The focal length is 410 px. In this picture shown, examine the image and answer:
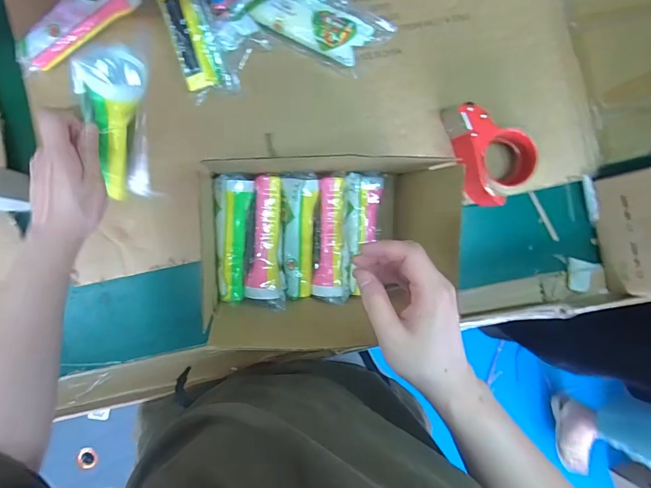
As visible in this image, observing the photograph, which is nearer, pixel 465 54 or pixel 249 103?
pixel 249 103

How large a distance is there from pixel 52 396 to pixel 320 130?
1.501ft

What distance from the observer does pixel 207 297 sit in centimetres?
51.9

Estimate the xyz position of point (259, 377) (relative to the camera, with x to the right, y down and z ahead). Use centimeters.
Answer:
(-6.7, 13.5, 40.6)

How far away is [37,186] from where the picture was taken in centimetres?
36.2

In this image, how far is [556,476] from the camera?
333mm

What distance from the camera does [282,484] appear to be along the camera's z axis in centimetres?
22.9

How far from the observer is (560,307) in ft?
2.004

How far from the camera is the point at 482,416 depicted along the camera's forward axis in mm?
326

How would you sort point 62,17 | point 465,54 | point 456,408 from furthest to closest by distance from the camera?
point 465,54, point 62,17, point 456,408

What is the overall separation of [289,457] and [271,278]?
0.299 m

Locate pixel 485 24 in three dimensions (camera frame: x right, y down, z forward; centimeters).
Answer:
(23.6, -32.7, 64.6)

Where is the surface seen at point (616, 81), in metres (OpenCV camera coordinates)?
(0.425, -0.238, 0.652)

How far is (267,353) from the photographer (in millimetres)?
607

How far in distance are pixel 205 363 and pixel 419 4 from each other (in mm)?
618

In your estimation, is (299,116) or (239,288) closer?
(239,288)

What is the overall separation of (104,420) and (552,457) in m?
1.376

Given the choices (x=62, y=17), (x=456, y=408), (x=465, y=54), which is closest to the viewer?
(x=456, y=408)

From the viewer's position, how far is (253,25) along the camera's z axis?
1.794ft

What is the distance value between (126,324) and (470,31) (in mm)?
668

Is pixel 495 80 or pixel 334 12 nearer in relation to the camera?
pixel 334 12

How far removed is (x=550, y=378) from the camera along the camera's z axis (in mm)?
1412

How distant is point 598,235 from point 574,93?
21.6 centimetres
